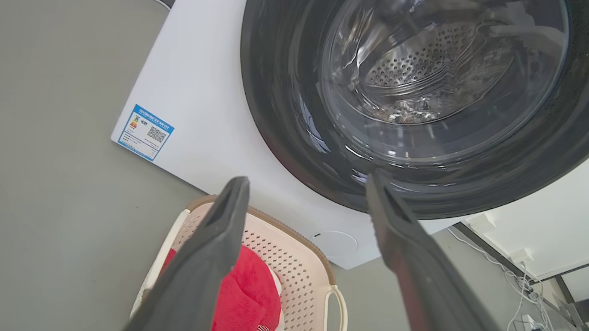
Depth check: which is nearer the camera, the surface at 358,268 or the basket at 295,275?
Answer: the basket at 295,275
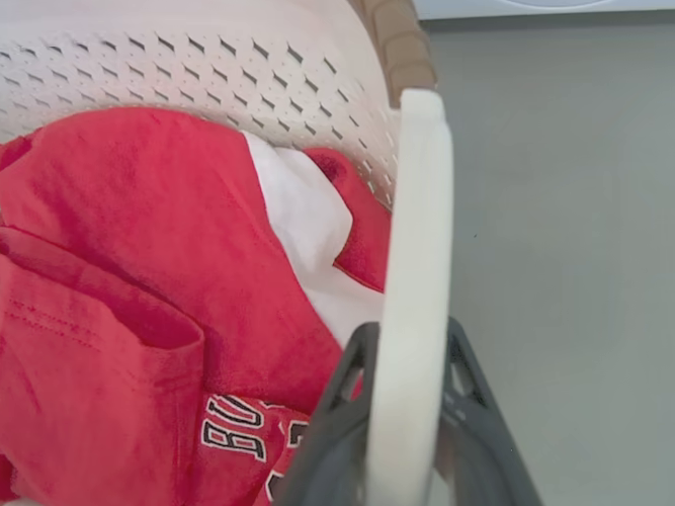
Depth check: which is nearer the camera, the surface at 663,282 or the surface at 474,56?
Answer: the surface at 663,282
